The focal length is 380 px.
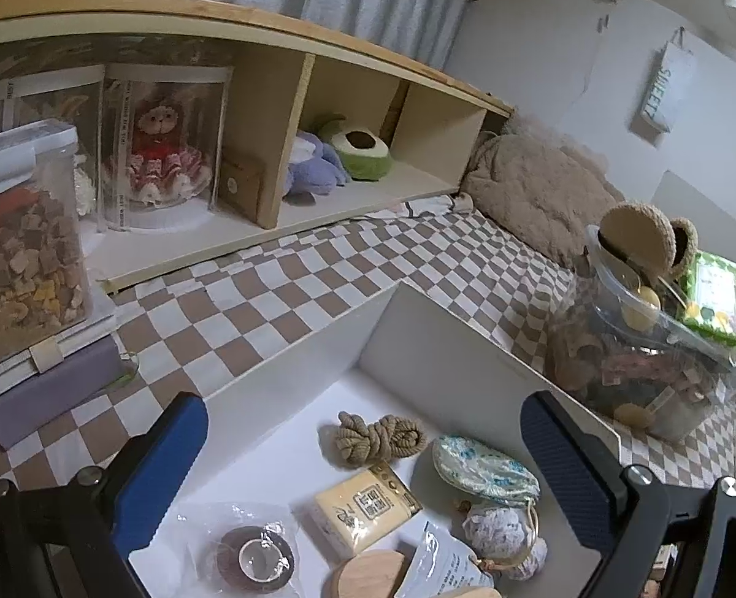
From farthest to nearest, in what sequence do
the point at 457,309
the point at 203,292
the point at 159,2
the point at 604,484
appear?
1. the point at 457,309
2. the point at 203,292
3. the point at 159,2
4. the point at 604,484

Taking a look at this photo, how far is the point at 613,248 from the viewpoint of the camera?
0.455 metres

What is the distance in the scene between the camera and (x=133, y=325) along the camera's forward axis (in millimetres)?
324

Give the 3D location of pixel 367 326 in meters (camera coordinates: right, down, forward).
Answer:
(0.000, 0.025, 0.345)

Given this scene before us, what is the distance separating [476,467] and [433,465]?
41 mm

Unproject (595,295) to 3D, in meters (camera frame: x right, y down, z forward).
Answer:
(0.320, -0.003, 0.463)

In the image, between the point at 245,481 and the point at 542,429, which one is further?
the point at 245,481

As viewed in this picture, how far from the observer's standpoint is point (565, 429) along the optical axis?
0.085 m

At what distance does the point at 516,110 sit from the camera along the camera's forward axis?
106.5 centimetres

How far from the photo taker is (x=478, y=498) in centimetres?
29.5

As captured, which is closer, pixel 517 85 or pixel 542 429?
pixel 542 429

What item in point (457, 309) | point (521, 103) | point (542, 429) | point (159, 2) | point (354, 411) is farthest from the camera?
point (521, 103)

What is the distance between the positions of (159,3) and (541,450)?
0.380 metres

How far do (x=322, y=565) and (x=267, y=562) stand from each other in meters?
0.054

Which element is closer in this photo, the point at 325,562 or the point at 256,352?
the point at 325,562

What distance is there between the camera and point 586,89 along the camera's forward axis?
0.973 meters

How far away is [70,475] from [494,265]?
30.29 inches

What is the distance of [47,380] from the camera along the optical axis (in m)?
0.205

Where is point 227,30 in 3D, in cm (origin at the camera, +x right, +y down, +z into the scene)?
(-13.3, -25.5, 27.4)

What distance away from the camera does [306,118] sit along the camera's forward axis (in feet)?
2.510

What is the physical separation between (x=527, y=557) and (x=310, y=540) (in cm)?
16.8

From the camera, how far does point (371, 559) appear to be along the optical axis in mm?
221

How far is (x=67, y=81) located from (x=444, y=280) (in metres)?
0.604
